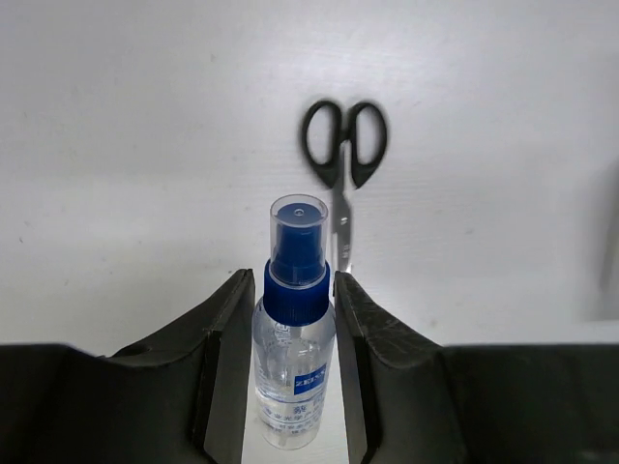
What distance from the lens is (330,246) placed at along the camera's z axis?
0.291 m

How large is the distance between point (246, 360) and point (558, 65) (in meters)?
0.336

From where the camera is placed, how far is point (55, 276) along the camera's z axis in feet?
0.839

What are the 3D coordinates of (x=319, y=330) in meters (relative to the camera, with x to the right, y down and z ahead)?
(0.003, 0.032, 0.130)

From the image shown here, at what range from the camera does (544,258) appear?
336 mm

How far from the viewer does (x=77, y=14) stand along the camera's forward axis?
229 millimetres

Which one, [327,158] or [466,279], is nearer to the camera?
[327,158]

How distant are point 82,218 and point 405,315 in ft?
0.835

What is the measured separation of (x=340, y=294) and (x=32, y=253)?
0.773 ft

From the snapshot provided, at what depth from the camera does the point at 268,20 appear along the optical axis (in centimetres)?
25.1

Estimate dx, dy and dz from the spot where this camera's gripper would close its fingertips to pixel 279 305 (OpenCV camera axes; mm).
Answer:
(-5, 6, -27)

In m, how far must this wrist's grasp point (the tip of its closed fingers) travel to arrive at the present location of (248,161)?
0.142

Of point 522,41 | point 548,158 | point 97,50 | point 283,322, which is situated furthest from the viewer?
point 548,158

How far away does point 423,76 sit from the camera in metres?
0.280

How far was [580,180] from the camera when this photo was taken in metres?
0.328

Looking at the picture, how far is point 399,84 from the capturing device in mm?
278

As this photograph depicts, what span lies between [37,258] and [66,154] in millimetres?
73

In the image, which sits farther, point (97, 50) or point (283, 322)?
point (97, 50)

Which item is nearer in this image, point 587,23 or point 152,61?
point 152,61

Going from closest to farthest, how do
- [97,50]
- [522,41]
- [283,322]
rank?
1. [283,322]
2. [97,50]
3. [522,41]

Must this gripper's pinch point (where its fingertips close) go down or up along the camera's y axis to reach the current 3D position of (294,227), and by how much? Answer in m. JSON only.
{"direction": "up", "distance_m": 0.019}

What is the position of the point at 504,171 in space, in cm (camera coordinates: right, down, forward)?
(15.9, -5.4, 31.0)

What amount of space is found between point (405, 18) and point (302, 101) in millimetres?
96

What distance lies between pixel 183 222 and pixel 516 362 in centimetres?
25.8

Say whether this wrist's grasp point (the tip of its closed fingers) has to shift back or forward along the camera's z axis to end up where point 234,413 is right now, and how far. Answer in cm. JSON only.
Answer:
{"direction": "back", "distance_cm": 4.9}

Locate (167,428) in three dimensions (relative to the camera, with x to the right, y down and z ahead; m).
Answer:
(-0.024, 0.031, 0.061)

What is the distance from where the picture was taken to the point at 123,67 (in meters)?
0.239
